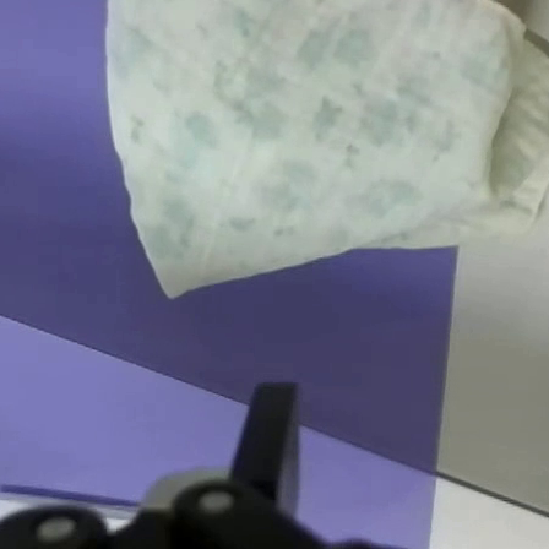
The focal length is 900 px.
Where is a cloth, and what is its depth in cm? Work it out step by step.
Pixel: (347, 113)
Edges: (109, 89), (512, 15)
Size in pixels = sqrt((512 - 109)^2 + (89 - 15)^2) = 410 px
Real size: about 14.6 cm
Distance from the camera = focal length * real size / size in pixels = 900 * 14.6 / 410 = 32.0 cm
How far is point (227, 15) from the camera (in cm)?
30.6
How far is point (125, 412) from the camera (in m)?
0.432
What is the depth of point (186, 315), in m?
0.408
